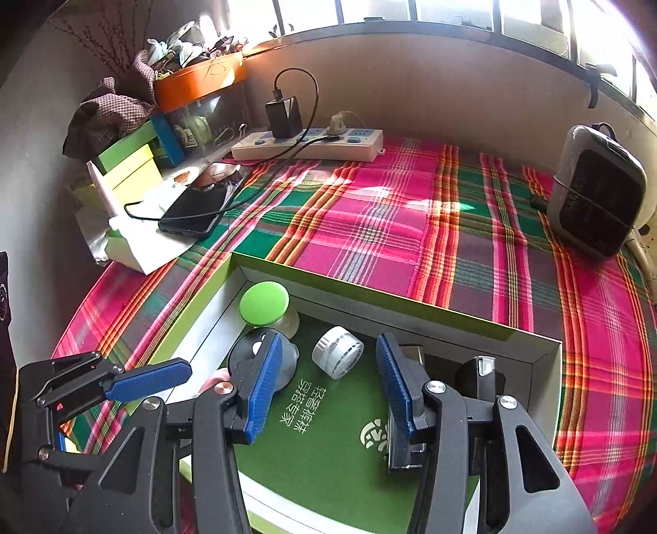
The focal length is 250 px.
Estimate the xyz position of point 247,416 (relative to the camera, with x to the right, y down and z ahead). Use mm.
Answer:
(-25, 44, 68)

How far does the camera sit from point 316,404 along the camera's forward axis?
0.14m

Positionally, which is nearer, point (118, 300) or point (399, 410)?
point (399, 410)

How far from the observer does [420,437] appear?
6.3 cm

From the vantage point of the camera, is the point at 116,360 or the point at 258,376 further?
the point at 116,360

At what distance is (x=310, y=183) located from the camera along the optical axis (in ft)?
0.99

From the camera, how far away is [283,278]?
0.18m

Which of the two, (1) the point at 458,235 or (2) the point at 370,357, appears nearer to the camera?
(2) the point at 370,357

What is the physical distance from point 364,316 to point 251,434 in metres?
0.11

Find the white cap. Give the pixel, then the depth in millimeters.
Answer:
(338, 356), 134 millimeters

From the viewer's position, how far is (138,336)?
0.629 feet

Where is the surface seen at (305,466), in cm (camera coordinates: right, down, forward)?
(-1.2, 11.0, 11.5)

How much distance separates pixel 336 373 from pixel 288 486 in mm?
78

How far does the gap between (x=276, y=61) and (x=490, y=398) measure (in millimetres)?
631

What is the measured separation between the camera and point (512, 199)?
24.2 centimetres

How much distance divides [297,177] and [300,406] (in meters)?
0.28

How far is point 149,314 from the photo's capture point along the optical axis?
0.679 ft

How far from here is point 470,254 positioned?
0.648 feet
